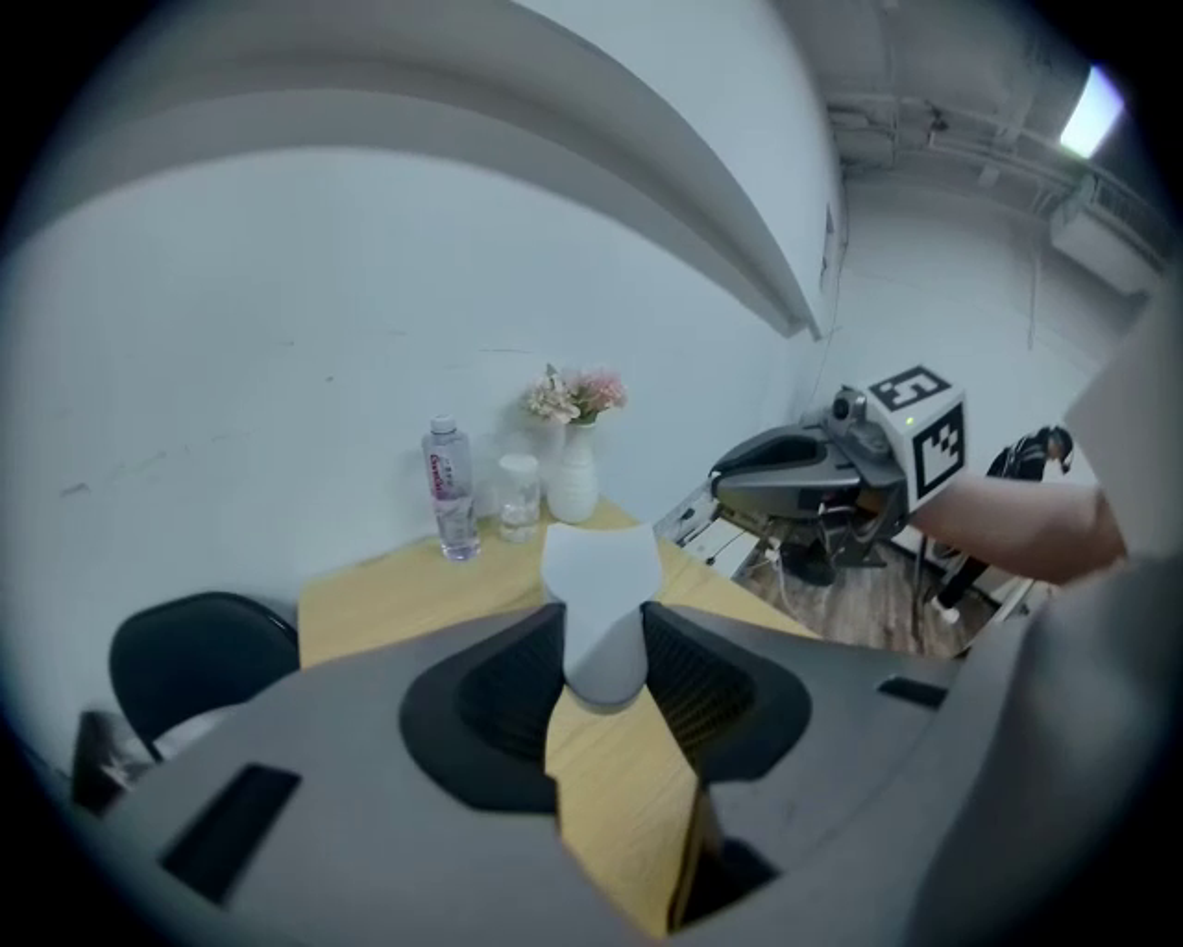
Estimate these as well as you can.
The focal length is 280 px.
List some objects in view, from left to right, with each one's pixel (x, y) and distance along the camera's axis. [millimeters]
- clear plastic bottle: [446, 450], 332 mm
- clear glass cup: [520, 483], 421 mm
- white vase: [573, 483], 496 mm

